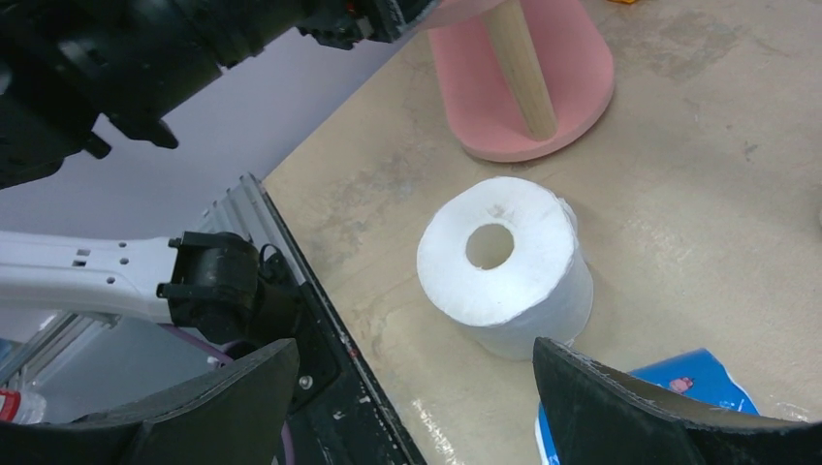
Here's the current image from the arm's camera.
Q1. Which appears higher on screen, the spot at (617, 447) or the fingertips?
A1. the fingertips

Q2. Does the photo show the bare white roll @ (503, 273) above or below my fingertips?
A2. above

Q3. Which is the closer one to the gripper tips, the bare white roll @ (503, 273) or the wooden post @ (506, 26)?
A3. the bare white roll

